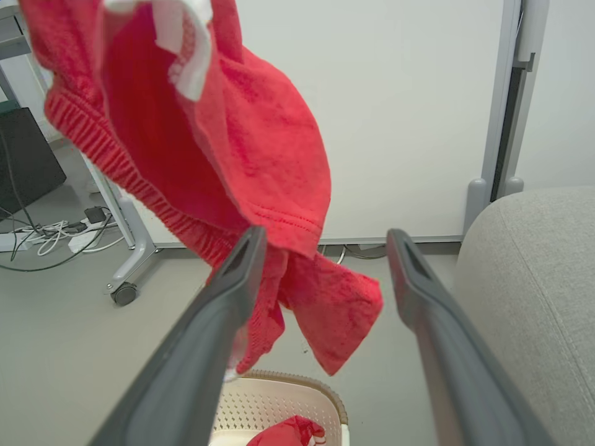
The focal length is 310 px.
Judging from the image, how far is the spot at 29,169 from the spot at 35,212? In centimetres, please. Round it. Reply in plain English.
I'd say 33 centimeters.

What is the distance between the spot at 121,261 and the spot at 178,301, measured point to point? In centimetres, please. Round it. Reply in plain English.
Straight line: 37 centimeters.

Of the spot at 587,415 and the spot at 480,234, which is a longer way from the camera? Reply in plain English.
It would be the spot at 480,234.

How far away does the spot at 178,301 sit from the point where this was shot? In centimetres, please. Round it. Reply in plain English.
The depth is 86 centimeters.

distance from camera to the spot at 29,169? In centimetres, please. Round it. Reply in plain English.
It's about 181 centimeters away.

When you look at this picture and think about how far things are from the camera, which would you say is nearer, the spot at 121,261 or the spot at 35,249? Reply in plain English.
The closer one is the spot at 121,261.

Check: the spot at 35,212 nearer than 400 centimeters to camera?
Yes.

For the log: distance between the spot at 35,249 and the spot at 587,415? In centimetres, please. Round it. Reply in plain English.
Around 166 centimeters.

